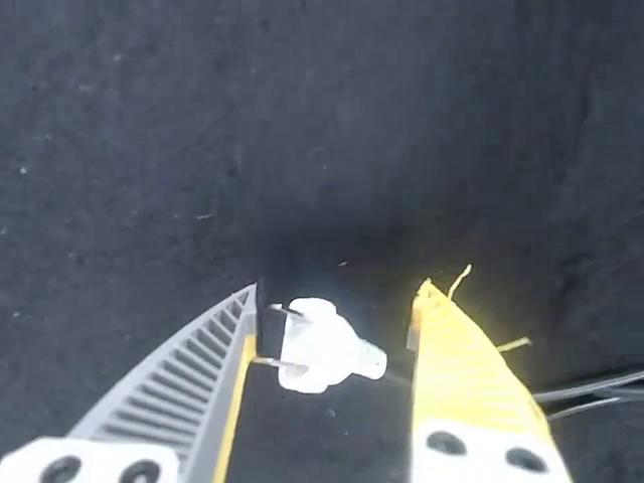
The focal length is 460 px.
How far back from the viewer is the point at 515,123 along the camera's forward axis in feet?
0.40

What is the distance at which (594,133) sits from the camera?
0.12 m

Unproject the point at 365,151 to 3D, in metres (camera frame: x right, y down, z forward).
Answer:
(0.015, -0.023, 0.125)

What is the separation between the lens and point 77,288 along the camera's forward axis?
14.8 centimetres

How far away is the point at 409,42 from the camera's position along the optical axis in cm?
11.2

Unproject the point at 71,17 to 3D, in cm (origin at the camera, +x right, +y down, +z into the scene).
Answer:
(-5.8, -5.3, 11.2)

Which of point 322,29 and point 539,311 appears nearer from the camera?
point 322,29

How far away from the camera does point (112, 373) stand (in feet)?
0.54

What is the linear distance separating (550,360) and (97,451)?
14.4 cm

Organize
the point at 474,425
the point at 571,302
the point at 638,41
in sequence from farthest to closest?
the point at 571,302, the point at 638,41, the point at 474,425

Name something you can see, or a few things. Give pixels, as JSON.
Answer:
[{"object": "white plug", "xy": [317, 352]}]

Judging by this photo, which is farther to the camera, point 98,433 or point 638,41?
point 638,41

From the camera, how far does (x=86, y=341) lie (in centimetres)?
15.8

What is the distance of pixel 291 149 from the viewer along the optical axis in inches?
4.94

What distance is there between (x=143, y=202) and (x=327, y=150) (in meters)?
0.06

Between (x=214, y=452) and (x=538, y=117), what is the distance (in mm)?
110

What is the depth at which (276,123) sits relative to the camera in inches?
4.82
